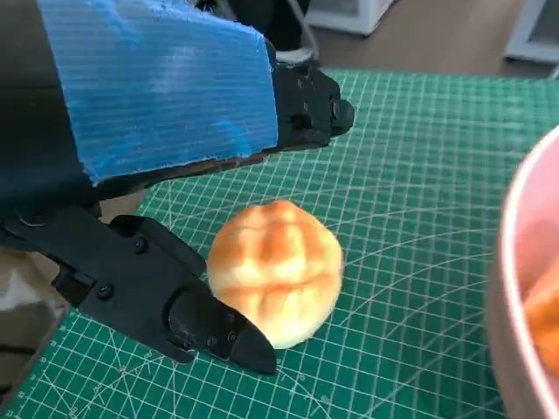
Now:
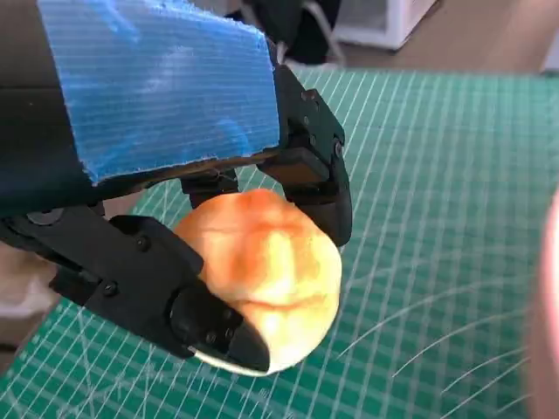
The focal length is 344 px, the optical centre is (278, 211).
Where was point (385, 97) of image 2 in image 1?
[365, 96]
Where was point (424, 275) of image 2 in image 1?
[406, 256]
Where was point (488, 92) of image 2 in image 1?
[455, 90]
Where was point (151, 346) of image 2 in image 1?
hidden
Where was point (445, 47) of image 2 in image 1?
[414, 32]
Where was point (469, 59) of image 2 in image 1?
[437, 44]
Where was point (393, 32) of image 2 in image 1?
[364, 17]
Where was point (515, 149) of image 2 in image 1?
[478, 143]
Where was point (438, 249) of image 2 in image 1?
[417, 233]
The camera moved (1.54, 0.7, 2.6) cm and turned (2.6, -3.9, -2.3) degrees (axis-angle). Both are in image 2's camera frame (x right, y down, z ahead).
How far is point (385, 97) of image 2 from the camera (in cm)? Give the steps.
Same point in image 1: (365, 96)
Lens distortion: small
Without the rotation = (365, 96) rotated by (-2.6, 3.9, 2.3) degrees = (393, 115)
Parallax in y = 115 - 97 = 18 px
Pixels from centre = 115 - 211 = -96 px
Depth = (focal length × move down - pixels from centre × move ahead) / parallax = (344 × 0.7 - (-96) × 2.6) / 18 = (240.8 - (-249.6)) / 18 = 490.4 / 18 = 27.2 cm
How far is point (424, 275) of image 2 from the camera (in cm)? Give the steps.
Same point in image 1: (406, 256)
Lens distortion: small
Without the rotation = (406, 256) rotated by (-2.6, 3.9, 2.3) degrees = (432, 279)
Parallax in x = 432 - 424 = 8 px, too small to triangulate
Estimated depth ≈ 17.9 cm
